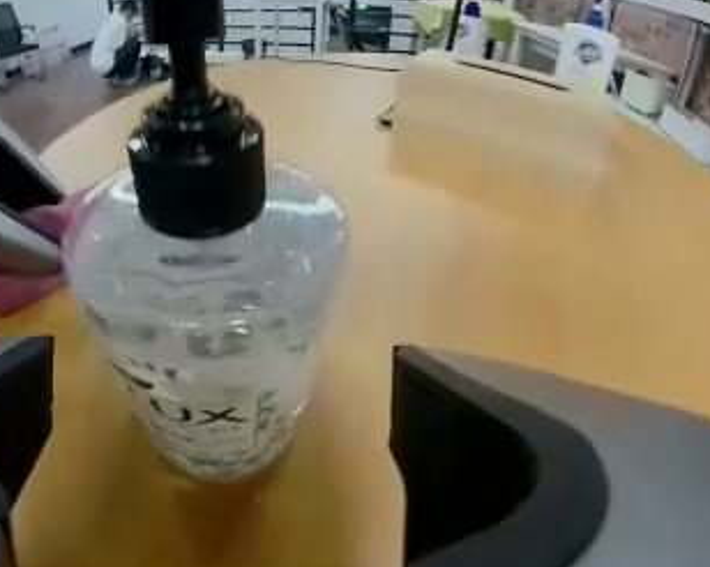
The spot at (473, 146): less than 0.2 m from camera?
nope

Camera-to-spot at (503, 141) range in m? No need to be exact. Number only.
0.35

So is the spot at (457, 206) further from the camera than 0.2 m, would you say?
yep

Tell me whether the spot at (535, 139) is closer to the camera than the spot at (150, 61).
yep

What's the camera's distance to the spot at (132, 462) in m? No need to be exact. Number only.
0.13

Is the spot at (233, 47) in excess of 2 m from the lens?
yep

